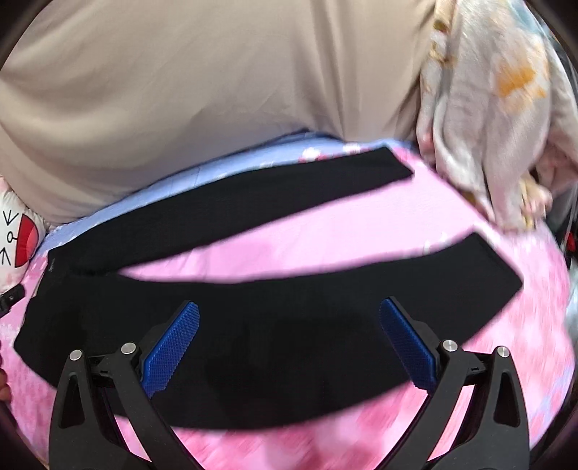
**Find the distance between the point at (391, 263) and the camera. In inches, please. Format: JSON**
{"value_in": 8.8}

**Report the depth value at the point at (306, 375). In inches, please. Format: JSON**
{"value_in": 6.3}

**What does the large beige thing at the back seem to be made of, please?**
It seems to be covered in smooth, soft fabric.

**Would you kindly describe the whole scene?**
A pair of black pants is laid out with the legs spread apart on a pink and white patterned cloth. Behind it is a large beige padded surface, with a white pillow with a cartoon design at the left edge and a pale, patterned cloth draped at the upper right. Two black gripper fingers with blue pads reach in from the bottom.

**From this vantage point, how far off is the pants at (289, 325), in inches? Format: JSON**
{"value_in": 7.7}

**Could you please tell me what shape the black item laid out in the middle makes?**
It makes a sideways V shape, with two long strips spreading apart toward the right.

